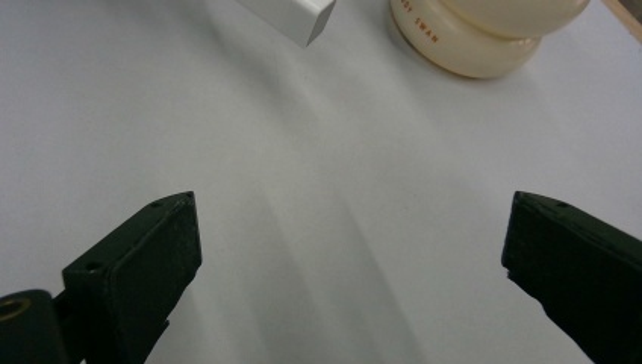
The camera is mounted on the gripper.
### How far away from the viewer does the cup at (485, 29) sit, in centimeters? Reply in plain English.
From the lens, the cup at (485, 29) is about 17.4 centimeters away.

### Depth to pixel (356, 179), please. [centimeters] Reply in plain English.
The z-distance from the camera to pixel (356, 179) is 15.9 centimeters.

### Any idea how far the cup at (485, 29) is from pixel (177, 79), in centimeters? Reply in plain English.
A string stretched from the cup at (485, 29) to pixel (177, 79) would measure 16.0 centimeters.

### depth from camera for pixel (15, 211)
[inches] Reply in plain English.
Relative to the camera, pixel (15, 211) sits at a depth of 4.6 inches.

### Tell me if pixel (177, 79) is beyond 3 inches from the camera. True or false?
True.

